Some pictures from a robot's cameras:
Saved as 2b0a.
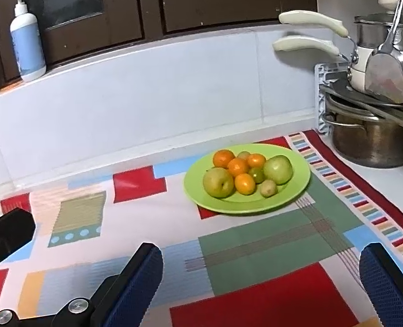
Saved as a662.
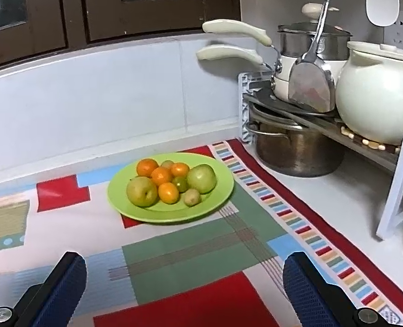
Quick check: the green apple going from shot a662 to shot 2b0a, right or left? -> right
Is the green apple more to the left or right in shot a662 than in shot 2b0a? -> left
